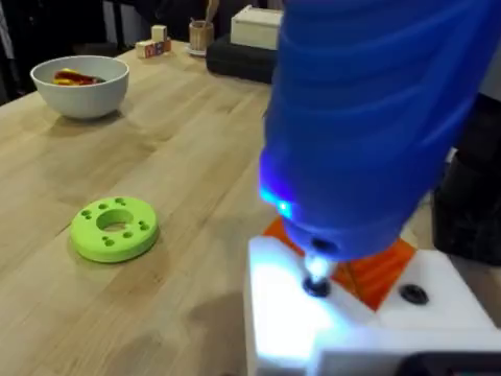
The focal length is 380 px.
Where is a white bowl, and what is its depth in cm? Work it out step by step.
Location: (84, 102)
Endpoints: (37, 87), (126, 87)
Size in pixels = 126 - 37 = 89 px
Real size ≈ 13.1 cm
Distance = focal length × real size / size in pixels = 380 × 13.1 / 89 = 55.9 cm
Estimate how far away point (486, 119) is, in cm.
36.5
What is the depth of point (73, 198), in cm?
46.0
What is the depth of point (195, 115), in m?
0.67
